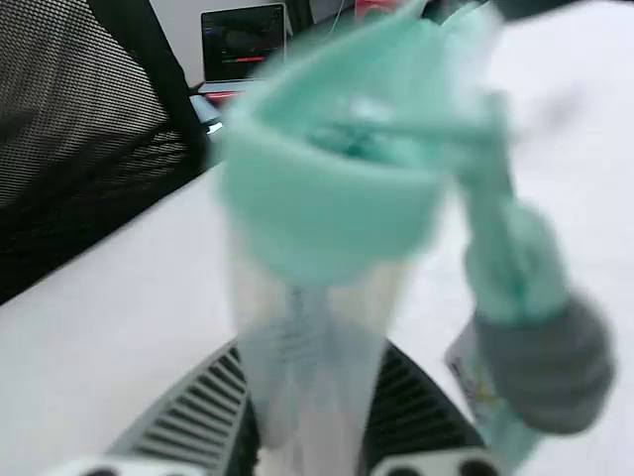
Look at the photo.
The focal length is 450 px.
Prompt: does the spot at pixel x=84, y=408 sit further than 55 centimetres away from the lens
Write 1 for yes and 0 for no.
Response: 0

Prompt: does the spot at pixel x=437, y=353 sit further than 60 centimetres away from the lens
Write 1 for yes and 0 for no.
Response: 0

Prompt: does the spot at pixel x=562, y=78 sit further than 82 centimetres away from the lens
Write 1 for yes and 0 for no.
Response: 0

Prompt: does the spot at pixel x=195, y=240 sit further than 70 centimetres away from the lens
Write 1 for yes and 0 for no.
Response: 0

